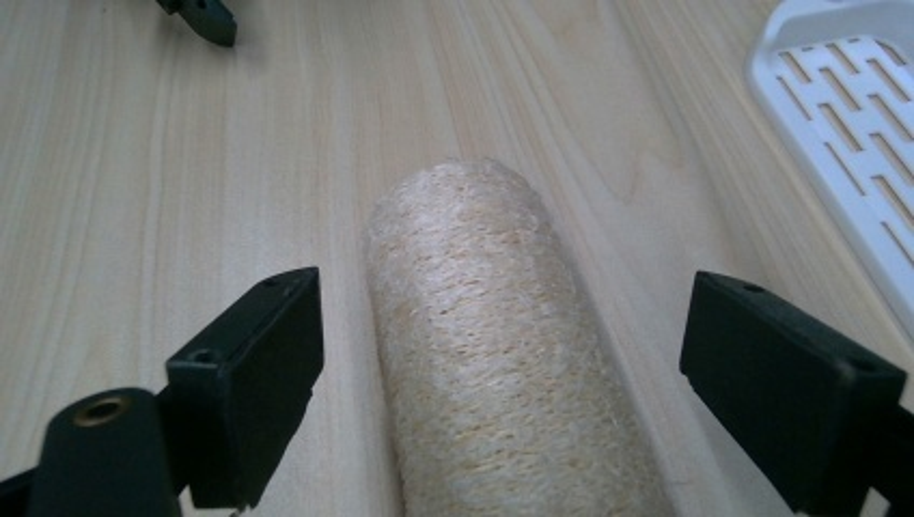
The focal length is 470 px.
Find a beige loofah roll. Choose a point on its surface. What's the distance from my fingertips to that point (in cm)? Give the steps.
Where the fingertips would meet: pixel (493, 285), depth ≈ 11.2 cm
Beige loofah roll: pixel (522, 444), depth ≈ 7.6 cm
Forward = object depth - fingertip depth = 7.6 - 11.2 = -3.6 cm
Right of the fingertips ≈ 0.2 cm
Down from the fingertips ≈ 2.4 cm
Distance = sqrt(forward^2 + right^2 + down^2) = sqrt((-3.6)^2 + 0.2^2 + 2.4^2) = 4.3 cm
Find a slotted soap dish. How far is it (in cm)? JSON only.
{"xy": [828, 70], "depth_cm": 17.1}
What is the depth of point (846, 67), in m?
0.170
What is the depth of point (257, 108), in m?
0.178
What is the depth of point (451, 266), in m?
0.092
